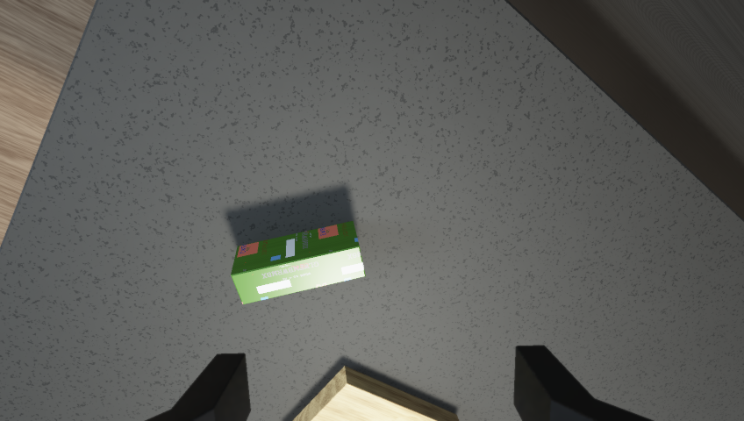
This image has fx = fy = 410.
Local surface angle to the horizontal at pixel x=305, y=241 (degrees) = 90
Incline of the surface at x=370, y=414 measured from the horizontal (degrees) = 0
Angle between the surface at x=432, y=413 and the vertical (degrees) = 1
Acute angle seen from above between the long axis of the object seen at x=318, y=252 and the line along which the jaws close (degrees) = 7
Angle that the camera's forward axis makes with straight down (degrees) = 29
